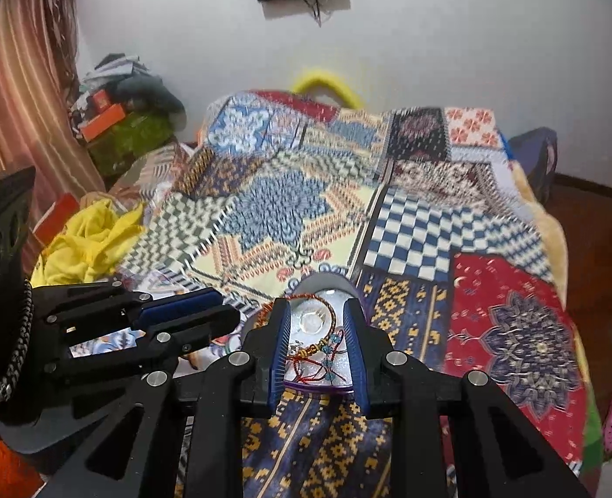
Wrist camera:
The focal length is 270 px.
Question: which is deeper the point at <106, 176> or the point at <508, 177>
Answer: The point at <106, 176>

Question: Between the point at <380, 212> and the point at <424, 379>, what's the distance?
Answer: 9.1in

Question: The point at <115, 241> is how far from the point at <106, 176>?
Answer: 54.4in

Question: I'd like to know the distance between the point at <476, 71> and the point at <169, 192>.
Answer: 51.7in

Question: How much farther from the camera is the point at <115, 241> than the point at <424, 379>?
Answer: 16.0in

